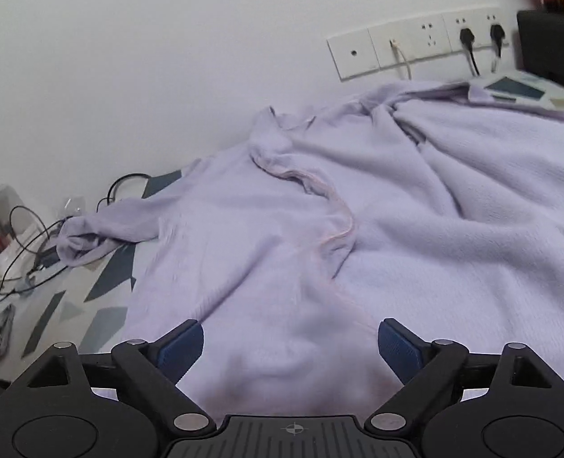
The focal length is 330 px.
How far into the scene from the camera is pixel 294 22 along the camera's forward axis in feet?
1.73

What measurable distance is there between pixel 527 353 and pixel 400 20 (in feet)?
2.06

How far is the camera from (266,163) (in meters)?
0.45

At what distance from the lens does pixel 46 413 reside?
0.05 m

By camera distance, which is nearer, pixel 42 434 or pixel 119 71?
pixel 42 434

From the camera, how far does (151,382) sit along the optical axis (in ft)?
0.23

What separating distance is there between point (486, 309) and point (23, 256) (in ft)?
3.10

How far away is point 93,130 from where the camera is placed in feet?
2.02

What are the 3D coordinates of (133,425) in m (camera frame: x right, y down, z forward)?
(-0.029, 0.037, 0.052)

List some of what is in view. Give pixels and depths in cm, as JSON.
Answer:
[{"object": "lilac fleece sweater", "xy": [396, 218], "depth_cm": 27.6}]

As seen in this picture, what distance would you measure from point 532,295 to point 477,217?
0.298 feet

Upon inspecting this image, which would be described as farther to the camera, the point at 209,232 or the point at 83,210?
the point at 83,210

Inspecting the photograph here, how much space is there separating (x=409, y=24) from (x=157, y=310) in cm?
61.7

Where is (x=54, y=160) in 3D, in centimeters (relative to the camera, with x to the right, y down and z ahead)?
(-51.9, -16.3, 63.8)

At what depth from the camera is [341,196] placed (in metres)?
0.33

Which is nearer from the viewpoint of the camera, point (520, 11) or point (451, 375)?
point (451, 375)

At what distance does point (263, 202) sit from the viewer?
0.39 m

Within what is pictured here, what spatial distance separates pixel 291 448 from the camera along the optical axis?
0.162ft
